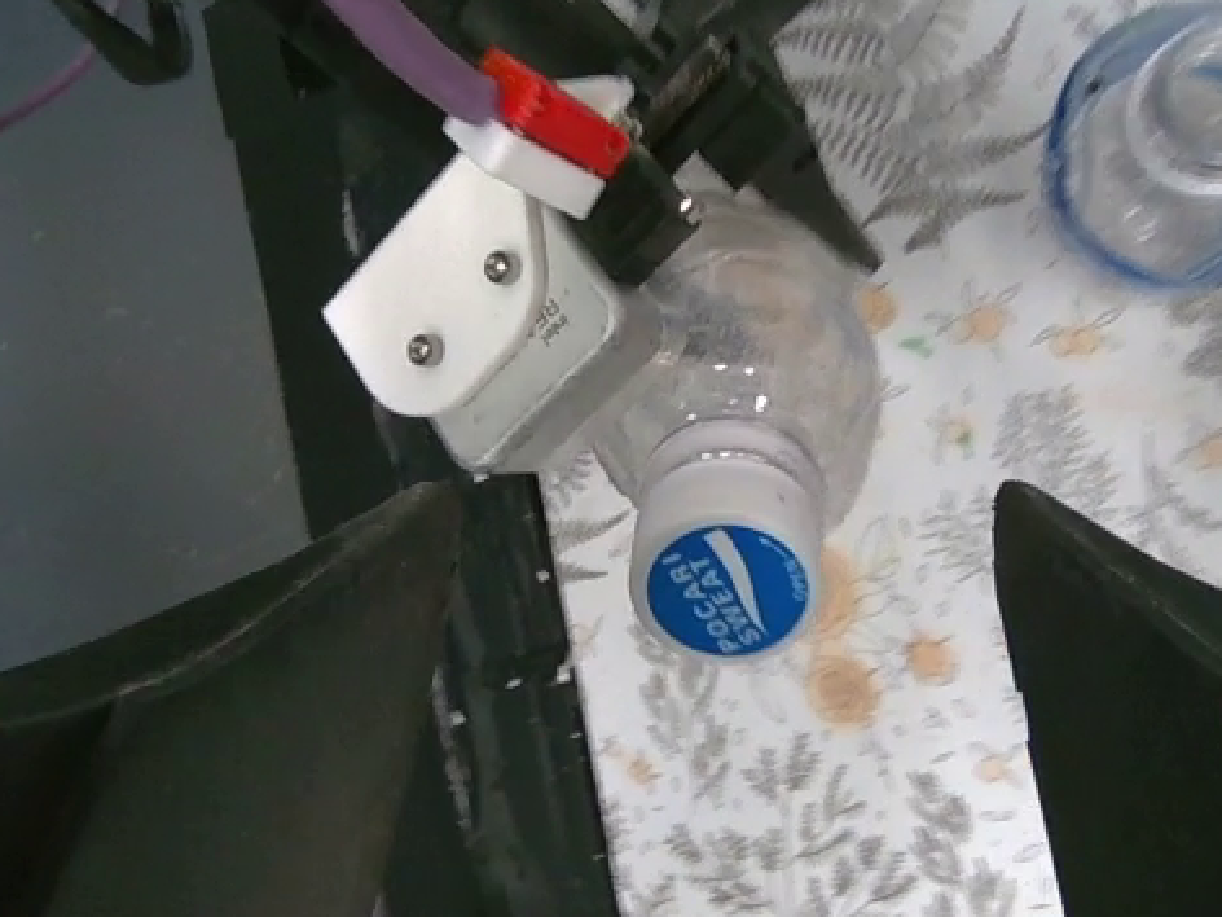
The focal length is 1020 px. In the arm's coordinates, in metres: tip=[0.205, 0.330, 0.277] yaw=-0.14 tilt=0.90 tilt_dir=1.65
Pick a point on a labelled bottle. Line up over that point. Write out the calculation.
Labelled bottle: at (741, 431)
Where the gripper would land: (724, 507)
Gap right in the image ≈ -0.004 m
Gap up in the image ≈ 0.011 m
Image right, in the arm's axes = (cos(yaw), sin(yaw)) = (cos(-0.14), sin(-0.14)) = (0.990, -0.140)
Image up, in the arm's axes = (-sin(yaw), cos(yaw)) = (0.140, 0.990)
Move = gap right · image right + gap up · image up = -0.004 · (0.990, -0.140) + 0.011 · (0.140, 0.990) = (-0.002, 0.011) m
Goal = tip + move = (0.205, 0.330) + (-0.002, 0.011) = (0.203, 0.341) m
Distance to move = √((-0.002)² + 0.011²) = 0.011 m
Lined up already (within 0.02 m)? 0.011 < 0.02, so yes
